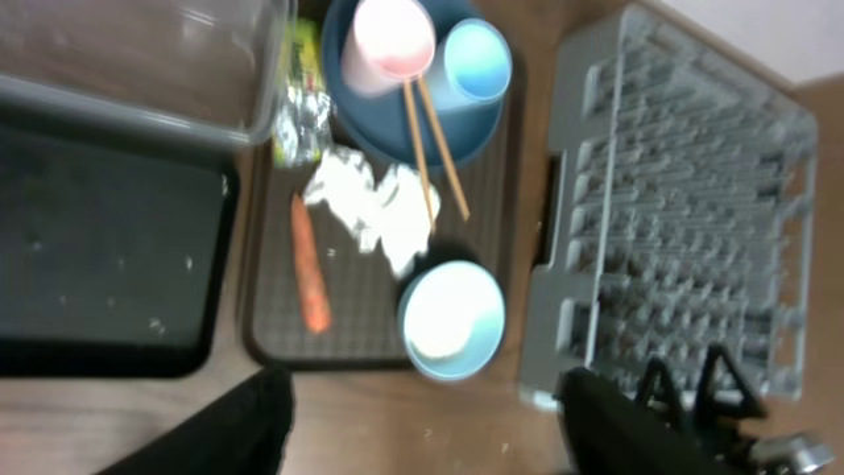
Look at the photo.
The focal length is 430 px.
how far do I still have to push forward to be even with the bowl at column 452, row 310
Answer: 0.328 metres.
What lateral offset do the fingertips have to make up to be aligned with the bowl at column 452, row 310?
Answer: Right by 0.031 metres.
